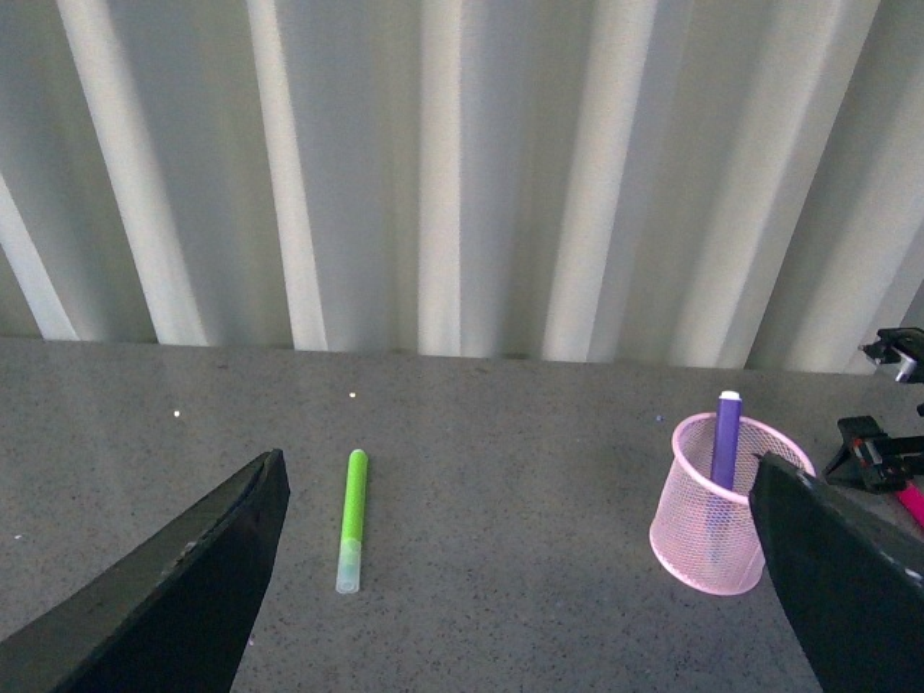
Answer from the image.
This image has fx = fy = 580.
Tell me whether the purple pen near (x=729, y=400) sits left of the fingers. no
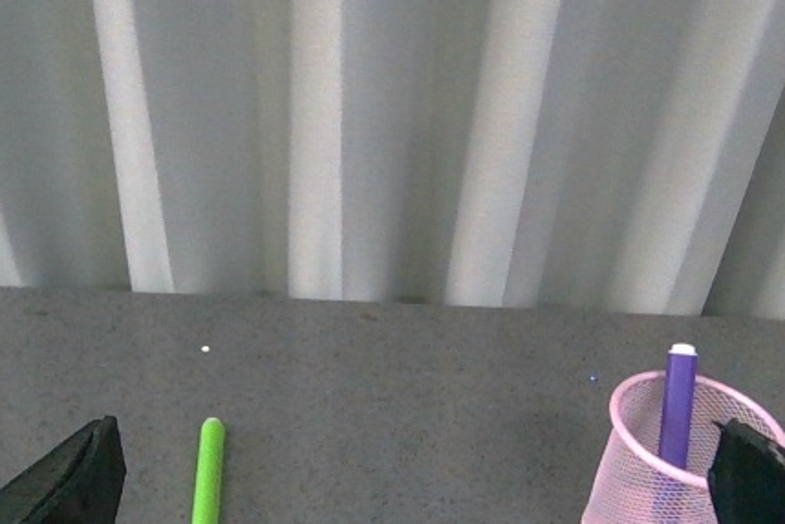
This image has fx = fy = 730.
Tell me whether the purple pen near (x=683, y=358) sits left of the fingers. no
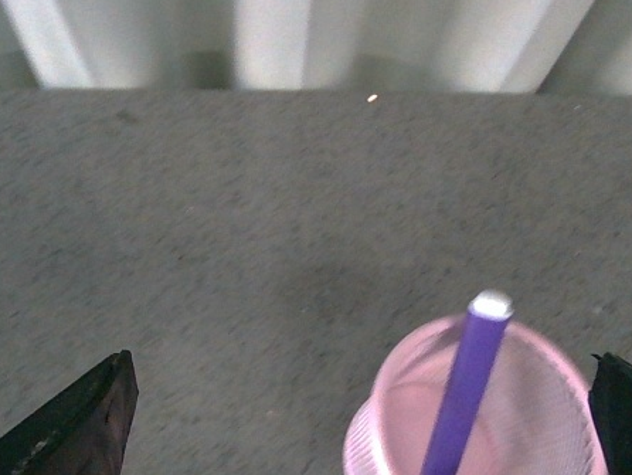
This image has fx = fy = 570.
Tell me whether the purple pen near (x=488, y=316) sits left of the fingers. no
